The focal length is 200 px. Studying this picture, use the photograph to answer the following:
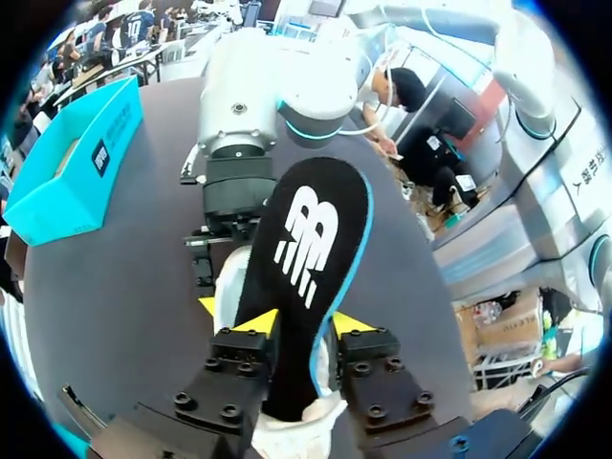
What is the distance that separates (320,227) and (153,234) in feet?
0.92

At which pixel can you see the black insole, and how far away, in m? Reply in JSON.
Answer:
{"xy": [306, 250], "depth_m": 0.105}

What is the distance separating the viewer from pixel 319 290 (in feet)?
0.31

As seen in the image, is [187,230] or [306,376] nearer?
[306,376]

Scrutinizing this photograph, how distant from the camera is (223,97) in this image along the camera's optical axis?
0.549 ft

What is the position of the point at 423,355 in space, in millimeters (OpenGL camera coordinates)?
(214, -219, -271)

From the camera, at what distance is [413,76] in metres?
0.69

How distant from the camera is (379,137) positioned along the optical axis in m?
1.11

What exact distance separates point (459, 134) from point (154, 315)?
2.47 metres

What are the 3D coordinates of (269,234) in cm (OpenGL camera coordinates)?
(-2.4, -0.1, -13.6)

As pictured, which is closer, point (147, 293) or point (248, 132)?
point (248, 132)

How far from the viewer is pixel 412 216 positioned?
1.409 ft

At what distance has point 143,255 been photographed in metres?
0.23

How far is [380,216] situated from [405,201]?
117mm

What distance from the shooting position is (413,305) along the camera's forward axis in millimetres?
316

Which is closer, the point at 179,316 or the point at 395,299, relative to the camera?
the point at 179,316

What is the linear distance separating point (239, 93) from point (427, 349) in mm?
483

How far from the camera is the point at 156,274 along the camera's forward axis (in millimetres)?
224
